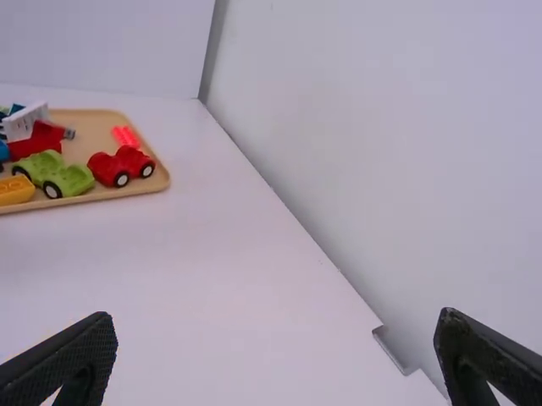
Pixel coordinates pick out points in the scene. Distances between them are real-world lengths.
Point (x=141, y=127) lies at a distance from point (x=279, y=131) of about 0.282 m.
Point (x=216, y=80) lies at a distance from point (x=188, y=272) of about 0.597 m.
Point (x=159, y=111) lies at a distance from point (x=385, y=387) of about 0.698 m.
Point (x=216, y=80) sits 0.855 m from the camera.
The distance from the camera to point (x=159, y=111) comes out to 0.765 m.
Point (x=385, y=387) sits 0.379 m from the camera.
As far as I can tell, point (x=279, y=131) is 0.655 m from the camera.
